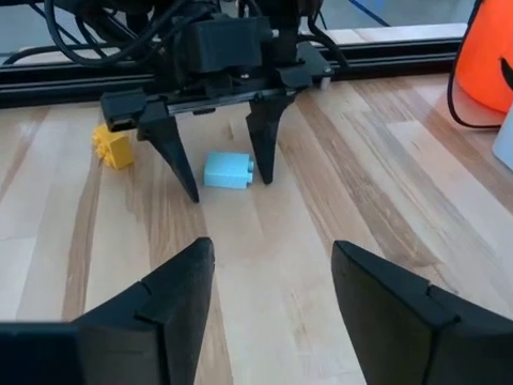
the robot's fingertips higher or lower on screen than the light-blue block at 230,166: lower
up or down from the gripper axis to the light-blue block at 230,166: down
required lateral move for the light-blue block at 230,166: left
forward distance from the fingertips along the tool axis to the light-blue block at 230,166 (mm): 209
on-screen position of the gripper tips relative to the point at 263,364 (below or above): above
